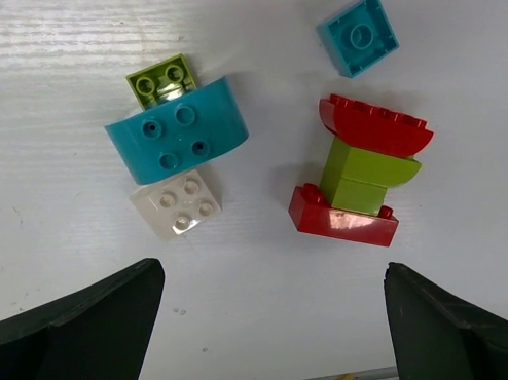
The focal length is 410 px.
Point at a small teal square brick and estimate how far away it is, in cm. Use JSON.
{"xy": [359, 36], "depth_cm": 21.6}
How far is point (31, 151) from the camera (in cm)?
22.8
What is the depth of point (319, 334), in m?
0.32
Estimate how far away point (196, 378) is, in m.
0.32
